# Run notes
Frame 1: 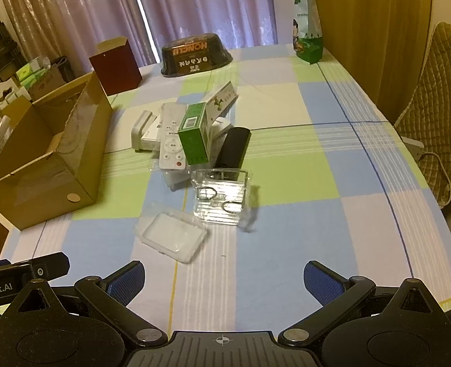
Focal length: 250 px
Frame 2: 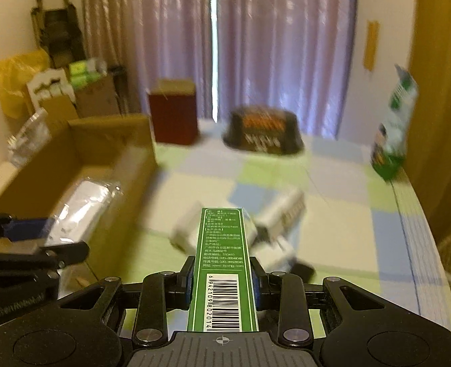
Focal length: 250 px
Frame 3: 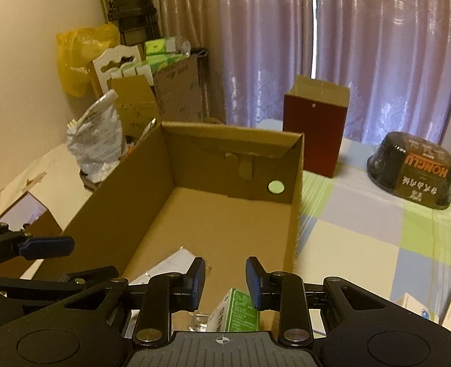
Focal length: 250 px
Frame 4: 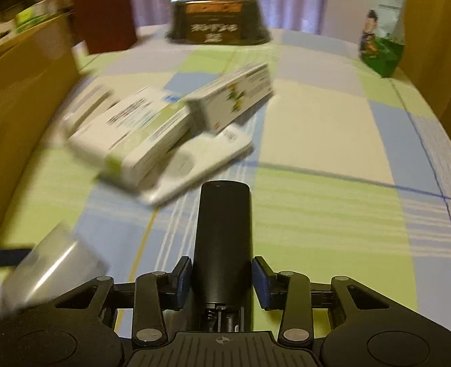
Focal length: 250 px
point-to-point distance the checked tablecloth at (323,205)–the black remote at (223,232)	102 millimetres
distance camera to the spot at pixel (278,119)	275 millimetres
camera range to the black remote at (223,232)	144 millimetres
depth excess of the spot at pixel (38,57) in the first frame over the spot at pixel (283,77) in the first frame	522 millimetres
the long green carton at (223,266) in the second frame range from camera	111 millimetres
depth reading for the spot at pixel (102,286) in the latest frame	78 millimetres
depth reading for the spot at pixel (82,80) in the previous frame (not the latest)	1082 millimetres
